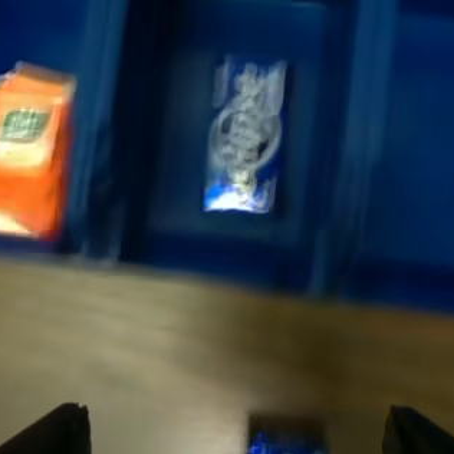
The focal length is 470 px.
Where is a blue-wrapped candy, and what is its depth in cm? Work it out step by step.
Location: (246, 132)
Endpoints: (239, 211), (251, 58)
Apparent span = sqrt((251 - 239)^2 + (211 - 58)^2) = 153 px
True span: about 7.4 cm
Distance = focal length * true span / apparent span = 470 * 7.4 / 153 = 22.7 cm
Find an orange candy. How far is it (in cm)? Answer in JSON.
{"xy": [17, 150], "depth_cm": 19.9}
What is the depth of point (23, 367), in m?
0.240
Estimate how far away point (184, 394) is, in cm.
24.0
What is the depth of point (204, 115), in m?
0.242
